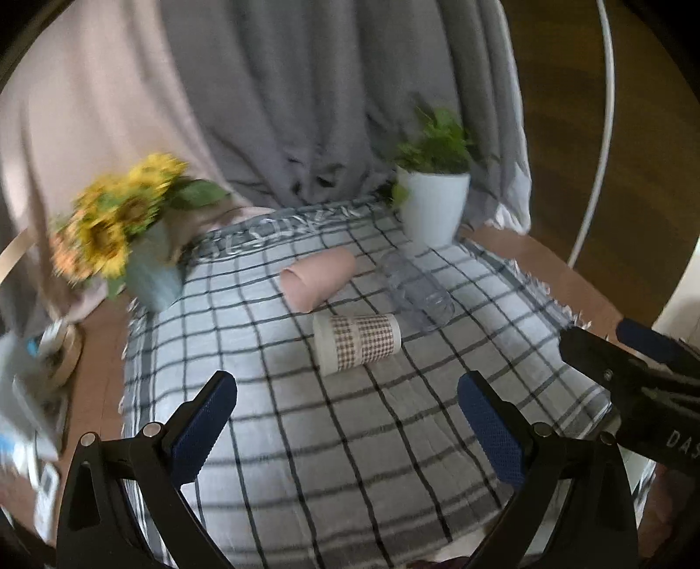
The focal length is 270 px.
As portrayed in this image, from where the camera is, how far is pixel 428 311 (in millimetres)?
327

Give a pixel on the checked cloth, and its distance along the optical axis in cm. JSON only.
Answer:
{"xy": [333, 460], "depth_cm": 23.8}

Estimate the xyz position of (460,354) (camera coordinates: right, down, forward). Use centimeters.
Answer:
(14.8, 7.5, 32.3)

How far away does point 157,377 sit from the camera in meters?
0.313

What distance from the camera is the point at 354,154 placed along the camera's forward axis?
19.28 inches

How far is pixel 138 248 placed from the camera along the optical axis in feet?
1.063

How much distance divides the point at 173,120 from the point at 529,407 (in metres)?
0.738

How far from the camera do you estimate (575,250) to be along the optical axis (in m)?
0.427

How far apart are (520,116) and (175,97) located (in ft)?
2.434

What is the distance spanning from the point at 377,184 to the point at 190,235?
44.8 centimetres

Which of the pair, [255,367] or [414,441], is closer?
[414,441]

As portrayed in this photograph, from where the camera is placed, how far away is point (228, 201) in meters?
0.531

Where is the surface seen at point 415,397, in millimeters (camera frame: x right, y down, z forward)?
(78, 115, 285)

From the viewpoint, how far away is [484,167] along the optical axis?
0.471m

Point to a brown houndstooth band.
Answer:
(357, 344)

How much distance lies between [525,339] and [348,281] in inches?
11.45

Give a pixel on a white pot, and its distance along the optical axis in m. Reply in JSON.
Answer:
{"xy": [433, 206], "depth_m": 0.445}

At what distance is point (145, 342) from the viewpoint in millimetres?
365

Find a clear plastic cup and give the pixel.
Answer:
(416, 291)

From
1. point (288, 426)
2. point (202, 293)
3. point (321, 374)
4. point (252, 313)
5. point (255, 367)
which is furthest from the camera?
point (202, 293)

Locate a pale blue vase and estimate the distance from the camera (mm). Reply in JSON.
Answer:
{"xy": [153, 272], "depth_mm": 372}

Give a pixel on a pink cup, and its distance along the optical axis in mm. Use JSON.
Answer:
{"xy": [317, 280], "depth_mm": 369}

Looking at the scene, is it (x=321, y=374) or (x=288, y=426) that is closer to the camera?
(x=288, y=426)
